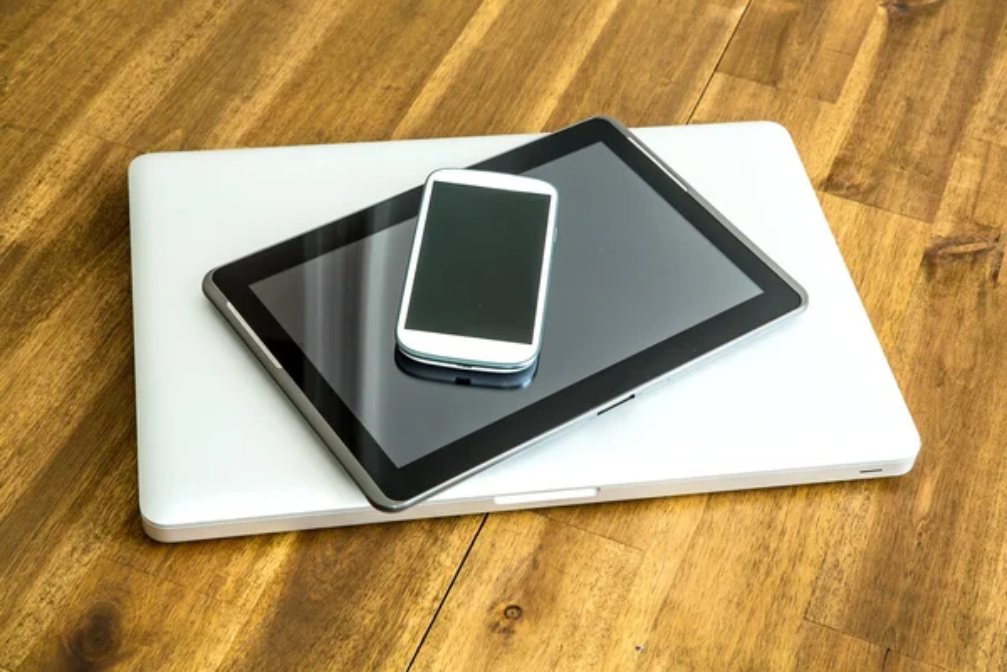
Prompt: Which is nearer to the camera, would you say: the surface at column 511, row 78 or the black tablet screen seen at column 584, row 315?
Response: black tablet screen seen at column 584, row 315

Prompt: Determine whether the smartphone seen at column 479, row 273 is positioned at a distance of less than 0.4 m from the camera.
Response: no

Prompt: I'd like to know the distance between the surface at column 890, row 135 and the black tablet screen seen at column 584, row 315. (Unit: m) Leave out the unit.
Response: 0.273

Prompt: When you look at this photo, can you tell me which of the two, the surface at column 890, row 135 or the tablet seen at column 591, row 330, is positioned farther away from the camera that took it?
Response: surface at column 890, row 135

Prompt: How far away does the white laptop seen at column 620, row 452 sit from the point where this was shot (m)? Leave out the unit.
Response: 0.863

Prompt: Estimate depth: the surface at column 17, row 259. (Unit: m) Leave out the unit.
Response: 0.959

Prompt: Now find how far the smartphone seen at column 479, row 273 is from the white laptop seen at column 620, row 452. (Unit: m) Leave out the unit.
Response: 0.114

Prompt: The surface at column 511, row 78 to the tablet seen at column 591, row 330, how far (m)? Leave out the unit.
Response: 0.248

